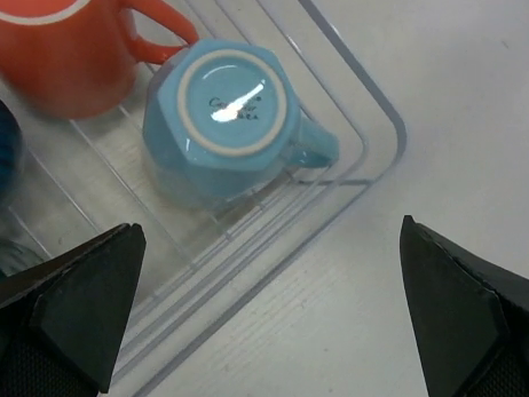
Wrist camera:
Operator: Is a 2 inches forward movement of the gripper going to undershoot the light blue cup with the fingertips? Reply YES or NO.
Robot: YES
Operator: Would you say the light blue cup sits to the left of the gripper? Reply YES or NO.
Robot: YES
